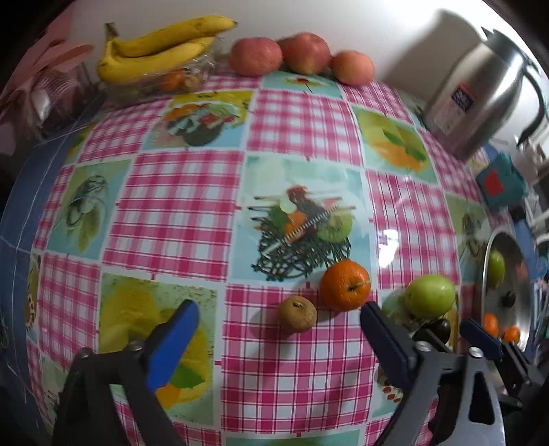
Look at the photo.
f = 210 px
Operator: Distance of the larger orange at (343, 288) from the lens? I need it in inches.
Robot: 5.2
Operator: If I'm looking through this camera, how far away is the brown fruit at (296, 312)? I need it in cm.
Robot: 12.9
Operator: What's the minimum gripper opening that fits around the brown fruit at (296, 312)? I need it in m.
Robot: 0.026
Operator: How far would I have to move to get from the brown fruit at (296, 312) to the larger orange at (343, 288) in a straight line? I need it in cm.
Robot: 3.5
